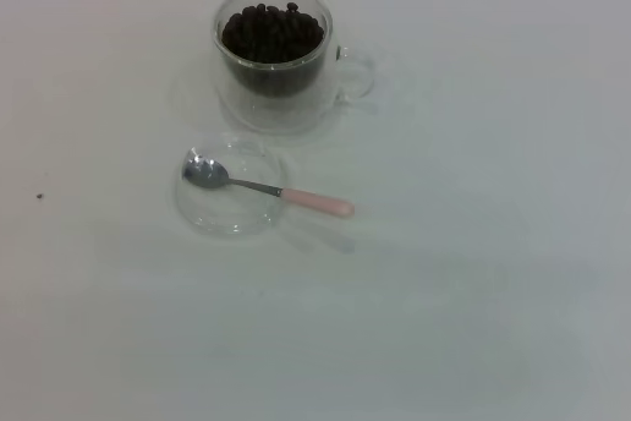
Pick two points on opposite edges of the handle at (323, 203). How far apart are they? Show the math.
Actual span ~ 5.6 cm
Opposite edges: (281, 193), (352, 211)
Apparent span = sqrt((352 - 281)**2 + (211 - 193)**2) = 73 px
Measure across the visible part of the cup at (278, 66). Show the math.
Actual span ~ 13.1 cm
Opposite edges: (215, 66), (373, 66)
Apparent span = 373 - 215 = 158 px
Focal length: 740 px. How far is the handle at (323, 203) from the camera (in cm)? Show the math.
Distance from the camera = focal length * actual span / apparent span = 740 * 5.6 / 73 = 56.8 cm
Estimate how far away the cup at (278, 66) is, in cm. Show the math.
Distance from the camera = focal length * actual span / apparent span = 740 * 13.1 / 158 = 61.4 cm
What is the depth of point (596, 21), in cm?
66.1
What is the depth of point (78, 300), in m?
0.514
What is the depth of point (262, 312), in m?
0.513
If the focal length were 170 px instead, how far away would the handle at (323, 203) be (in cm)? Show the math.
Distance from the camera = focal length * actual span / apparent span = 170 * 5.6 / 73 = 13.0 cm
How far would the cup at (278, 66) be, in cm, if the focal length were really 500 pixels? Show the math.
Distance from the camera = focal length * actual span / apparent span = 500 * 13.1 / 158 = 41.5 cm
